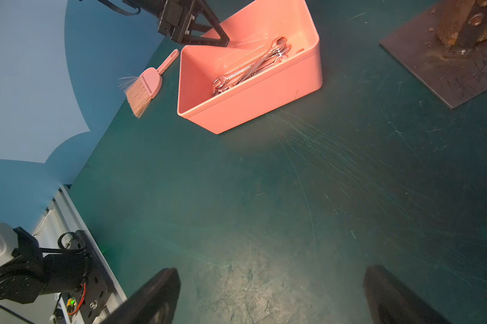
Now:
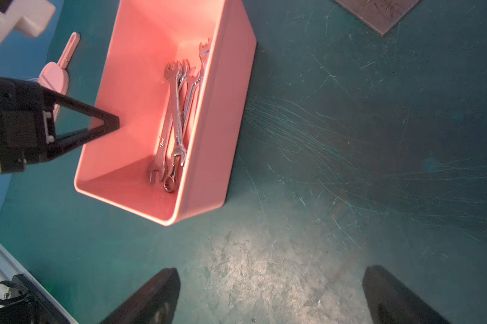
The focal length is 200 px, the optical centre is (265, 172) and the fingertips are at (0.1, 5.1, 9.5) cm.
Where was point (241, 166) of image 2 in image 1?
[299, 189]
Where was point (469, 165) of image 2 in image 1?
out of view
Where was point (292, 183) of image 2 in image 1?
[345, 215]
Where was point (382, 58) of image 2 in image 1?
[449, 127]
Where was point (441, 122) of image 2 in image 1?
out of view
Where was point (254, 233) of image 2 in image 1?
[302, 252]
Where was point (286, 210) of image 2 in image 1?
[336, 238]
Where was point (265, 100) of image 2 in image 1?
[331, 138]
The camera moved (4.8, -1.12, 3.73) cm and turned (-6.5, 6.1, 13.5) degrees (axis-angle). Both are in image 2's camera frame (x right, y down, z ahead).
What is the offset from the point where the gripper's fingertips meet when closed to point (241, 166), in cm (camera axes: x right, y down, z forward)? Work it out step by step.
In image 1: (299, 189)
Lens distortion: small
Without the rotation = (299, 189) rotated by (6.5, -6.1, -13.5) degrees = (278, 161)
Parallax in x = 278 - 241 = 37 px
Pixels from centre = 278 - 265 = 13 px
Depth = (focal length * move right - pixels from centre * move ahead) / parallax = (200 * 4.8 - 13 * 3.73) / 37 = (960 - 48.49) / 37 = 911.51 / 37 = 24.6 cm
Right of the camera = (x - centre x) * depth / focal length = (241 - 265) * 24.6 / 200 = -3.0 cm
Down from the camera = (y - centre y) * depth / focal length = (166 - 172) * 24.6 / 200 = -0.7 cm
Offset = (right, down, depth) - fingertips = (-3.0, -0.7, 24.6) - (0.1, 5.1, 9.5) = (-3.1, -5.8, 15.1) cm
Is that point where the fingertips would close? no
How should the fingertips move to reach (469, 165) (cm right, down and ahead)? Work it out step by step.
In image 1: out of view, so can't triangulate
Depth ≈ 16.8 cm
Right of the camera = (x - centre x) * depth / focal length = (469 - 265) * 16.8 / 200 = 17.1 cm
Down from the camera = (y - centre y) * depth / focal length = (165 - 172) * 16.8 / 200 = -0.6 cm
Offset = (right, down, depth) - fingertips = (17.1, -0.6, 16.8) - (0.1, 5.1, 9.5) = (17.0, -5.7, 7.3) cm
Is that point where the fingertips would close? no
